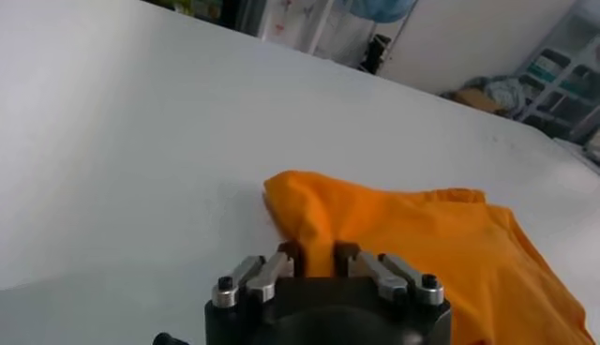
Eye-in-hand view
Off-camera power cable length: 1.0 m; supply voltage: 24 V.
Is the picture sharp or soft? The picture is rather soft and slightly blurry.
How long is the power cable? 1.0 m
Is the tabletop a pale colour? Yes, the tabletop is a pale whitish grey.
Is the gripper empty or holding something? The gripper is holding part of an orange cloth.
Is pixel column 499, row 215 nearer the camera than pixel column 568, row 174 is? True or false? true
Estimate depth: the T-shirt at column 422, row 244. 0.265 m
